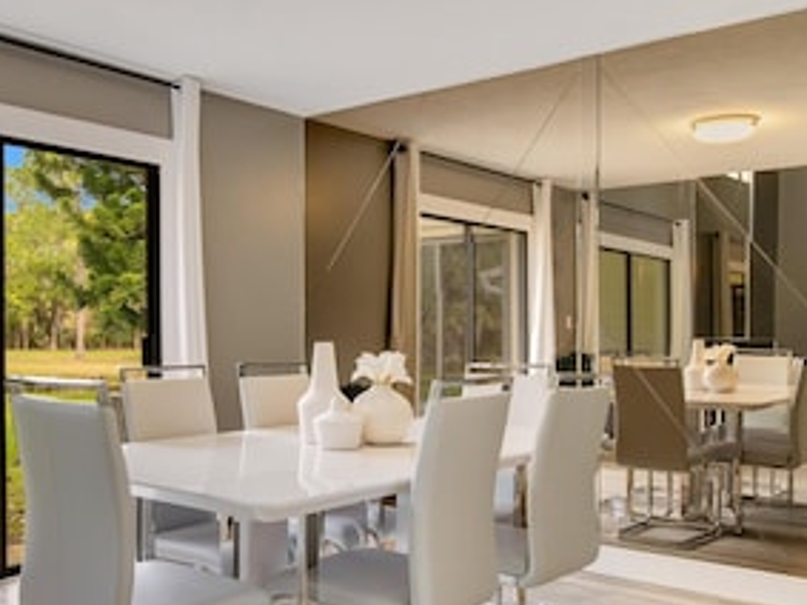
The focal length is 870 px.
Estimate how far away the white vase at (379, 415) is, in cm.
296.1
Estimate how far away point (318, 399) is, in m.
2.979
